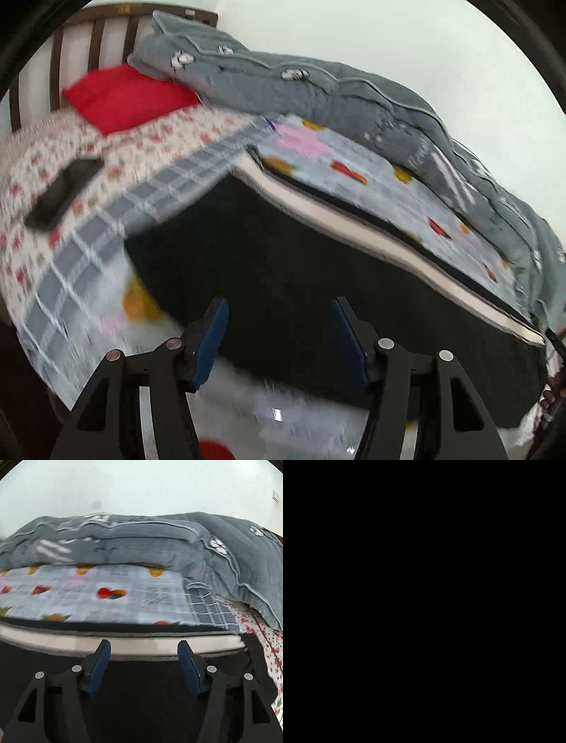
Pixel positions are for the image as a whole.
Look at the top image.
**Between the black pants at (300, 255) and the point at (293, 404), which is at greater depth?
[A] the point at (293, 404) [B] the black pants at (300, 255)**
B

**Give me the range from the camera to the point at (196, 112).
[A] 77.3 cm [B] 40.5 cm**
B

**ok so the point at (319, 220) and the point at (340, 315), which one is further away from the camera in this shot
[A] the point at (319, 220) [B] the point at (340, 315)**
A

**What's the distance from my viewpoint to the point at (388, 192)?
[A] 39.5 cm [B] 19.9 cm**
A

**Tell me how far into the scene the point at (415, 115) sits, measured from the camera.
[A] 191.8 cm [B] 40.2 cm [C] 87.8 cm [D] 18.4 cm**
B

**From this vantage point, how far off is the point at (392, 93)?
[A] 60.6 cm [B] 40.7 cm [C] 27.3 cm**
B

